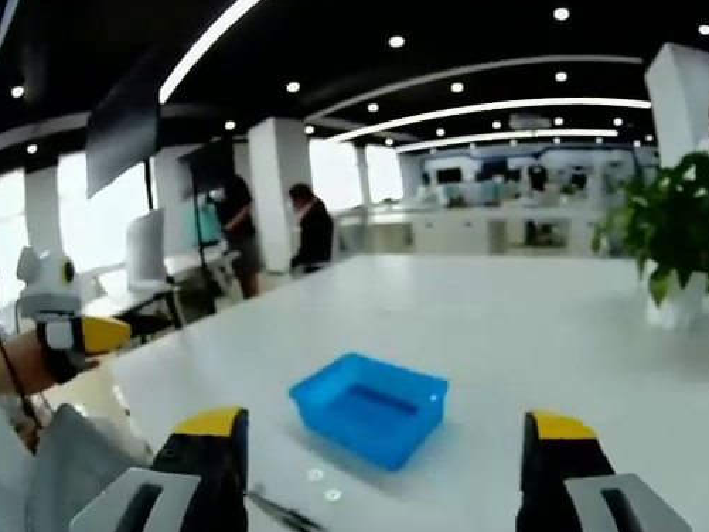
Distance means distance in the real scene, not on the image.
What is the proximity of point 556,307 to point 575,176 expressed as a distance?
4.80 meters

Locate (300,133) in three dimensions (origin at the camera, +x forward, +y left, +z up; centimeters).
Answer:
(410.1, 82.8, 195.2)

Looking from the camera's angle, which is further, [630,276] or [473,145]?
[473,145]

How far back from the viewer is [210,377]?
1.537ft

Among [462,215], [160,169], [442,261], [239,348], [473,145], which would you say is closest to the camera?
[239,348]

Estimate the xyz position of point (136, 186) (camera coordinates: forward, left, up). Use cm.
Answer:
(321.0, 301.3, 108.0)

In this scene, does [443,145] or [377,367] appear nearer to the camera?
[377,367]

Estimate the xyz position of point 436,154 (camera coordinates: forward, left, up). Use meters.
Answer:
(4.881, -1.413, 1.965)

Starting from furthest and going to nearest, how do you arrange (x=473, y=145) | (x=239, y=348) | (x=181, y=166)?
(x=473, y=145)
(x=181, y=166)
(x=239, y=348)

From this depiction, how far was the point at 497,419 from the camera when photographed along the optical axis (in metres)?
0.29

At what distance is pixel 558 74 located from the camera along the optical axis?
8.538ft

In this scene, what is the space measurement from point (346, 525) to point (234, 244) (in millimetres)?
2515

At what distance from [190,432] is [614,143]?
579.4 cm

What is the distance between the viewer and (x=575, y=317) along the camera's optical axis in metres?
0.47

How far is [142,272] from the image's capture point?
0.84 m

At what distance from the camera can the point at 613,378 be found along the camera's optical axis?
0.28 m

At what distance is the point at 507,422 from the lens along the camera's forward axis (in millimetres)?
284

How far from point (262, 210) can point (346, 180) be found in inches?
58.81

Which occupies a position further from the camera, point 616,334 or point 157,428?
point 616,334

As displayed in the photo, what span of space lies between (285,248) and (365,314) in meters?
3.72

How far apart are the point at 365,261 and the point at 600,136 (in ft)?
16.54

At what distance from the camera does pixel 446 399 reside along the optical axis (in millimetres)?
351

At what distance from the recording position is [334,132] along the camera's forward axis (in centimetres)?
453.2
